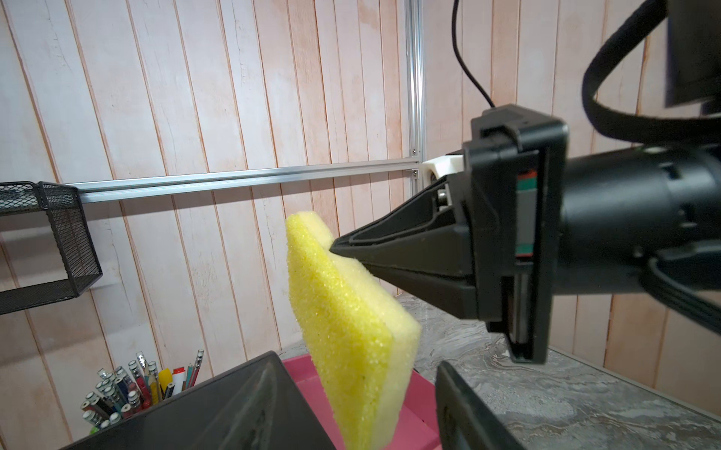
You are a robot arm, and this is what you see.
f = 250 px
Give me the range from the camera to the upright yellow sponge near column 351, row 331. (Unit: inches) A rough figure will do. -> I'd estimate 4 inches.
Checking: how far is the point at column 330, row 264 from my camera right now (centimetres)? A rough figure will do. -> Estimated at 13 centimetres.
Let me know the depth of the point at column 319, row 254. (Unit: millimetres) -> 133 millimetres.
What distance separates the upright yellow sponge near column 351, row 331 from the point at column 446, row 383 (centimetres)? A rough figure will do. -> The distance is about 4 centimetres.
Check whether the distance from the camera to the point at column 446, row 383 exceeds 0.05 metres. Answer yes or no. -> Yes
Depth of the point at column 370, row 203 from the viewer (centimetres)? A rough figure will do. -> Roughly 71 centimetres from the viewpoint.
